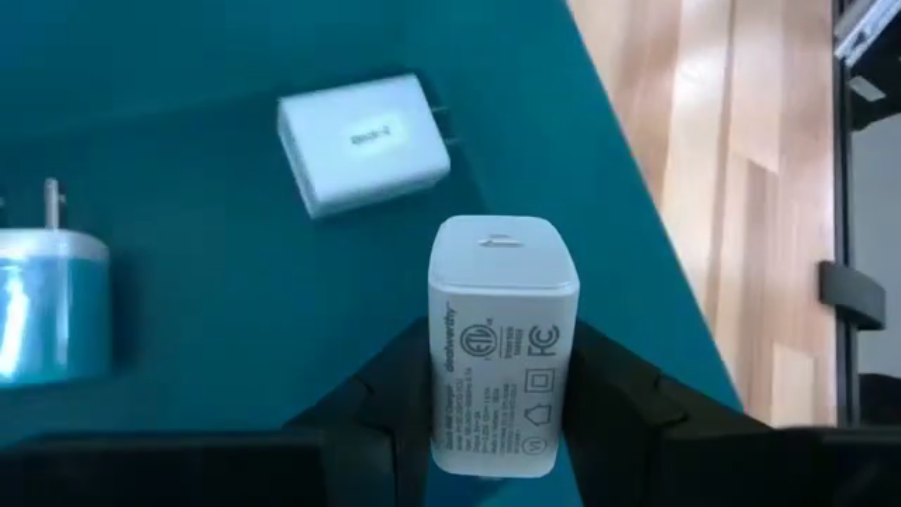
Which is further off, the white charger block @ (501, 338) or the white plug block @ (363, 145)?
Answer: I'd go with the white plug block.
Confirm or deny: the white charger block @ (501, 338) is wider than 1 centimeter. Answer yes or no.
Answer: yes
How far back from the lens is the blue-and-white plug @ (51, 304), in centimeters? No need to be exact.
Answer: I'd say 10 centimeters.
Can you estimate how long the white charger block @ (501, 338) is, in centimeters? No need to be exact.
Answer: Around 5 centimeters long.
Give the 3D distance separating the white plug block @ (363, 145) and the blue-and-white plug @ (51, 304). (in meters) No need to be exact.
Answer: Best guess: 0.09 meters.
